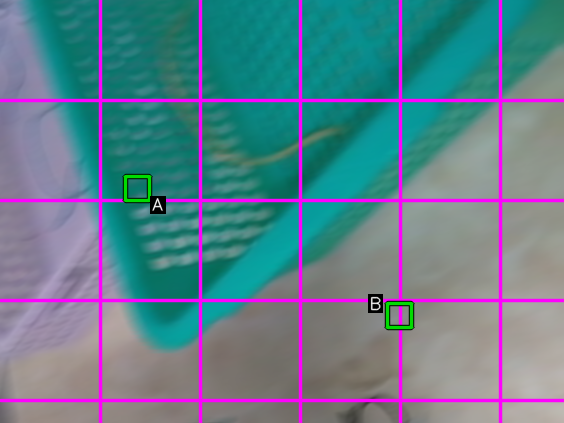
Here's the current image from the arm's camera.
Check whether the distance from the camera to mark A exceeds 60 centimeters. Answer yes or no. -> no
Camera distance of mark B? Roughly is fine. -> approx. 37 centimeters
